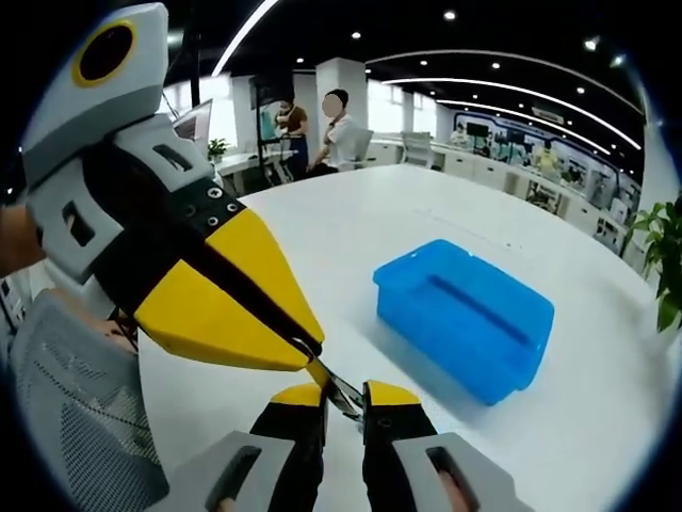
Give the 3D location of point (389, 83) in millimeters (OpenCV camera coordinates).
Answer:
(1001, -4091, 3616)

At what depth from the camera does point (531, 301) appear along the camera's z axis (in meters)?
0.174

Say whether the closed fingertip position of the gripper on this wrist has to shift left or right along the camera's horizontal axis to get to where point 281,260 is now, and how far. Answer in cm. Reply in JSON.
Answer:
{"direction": "left", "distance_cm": 2.2}

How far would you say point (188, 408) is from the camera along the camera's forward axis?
0.447ft

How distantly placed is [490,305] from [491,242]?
0.213m

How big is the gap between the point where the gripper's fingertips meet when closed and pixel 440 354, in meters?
0.091

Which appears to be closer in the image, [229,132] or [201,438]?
[201,438]

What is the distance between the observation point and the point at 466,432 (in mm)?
123

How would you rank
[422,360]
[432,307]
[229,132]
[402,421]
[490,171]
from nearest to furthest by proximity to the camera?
1. [402,421]
2. [422,360]
3. [432,307]
4. [490,171]
5. [229,132]

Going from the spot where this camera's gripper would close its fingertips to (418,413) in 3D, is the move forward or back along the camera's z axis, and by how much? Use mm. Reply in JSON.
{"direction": "back", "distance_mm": 59}

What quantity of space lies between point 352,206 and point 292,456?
0.500 m

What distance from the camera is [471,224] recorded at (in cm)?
43.0

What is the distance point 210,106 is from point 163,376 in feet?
2.346

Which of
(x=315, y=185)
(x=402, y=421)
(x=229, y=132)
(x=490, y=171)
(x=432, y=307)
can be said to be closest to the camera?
(x=402, y=421)

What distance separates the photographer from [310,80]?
3150 millimetres

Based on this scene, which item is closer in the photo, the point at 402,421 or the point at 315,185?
the point at 402,421

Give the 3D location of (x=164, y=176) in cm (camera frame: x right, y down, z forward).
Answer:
(-6.2, -3.2, 5.5)

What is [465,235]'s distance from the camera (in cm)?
38.6

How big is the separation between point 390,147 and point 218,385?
9.978 feet

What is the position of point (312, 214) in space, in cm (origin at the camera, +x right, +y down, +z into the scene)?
(-6.6, -11.7, 46.7)

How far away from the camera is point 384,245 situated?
1.156 feet

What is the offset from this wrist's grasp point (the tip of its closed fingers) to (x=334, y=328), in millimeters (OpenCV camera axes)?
(-14, -4, 96)

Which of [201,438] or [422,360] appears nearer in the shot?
[201,438]

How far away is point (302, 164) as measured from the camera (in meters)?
2.172

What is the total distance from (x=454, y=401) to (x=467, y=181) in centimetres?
91.2

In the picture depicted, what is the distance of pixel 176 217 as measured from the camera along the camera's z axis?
0.053 m

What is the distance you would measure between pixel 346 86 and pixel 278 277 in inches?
161.12
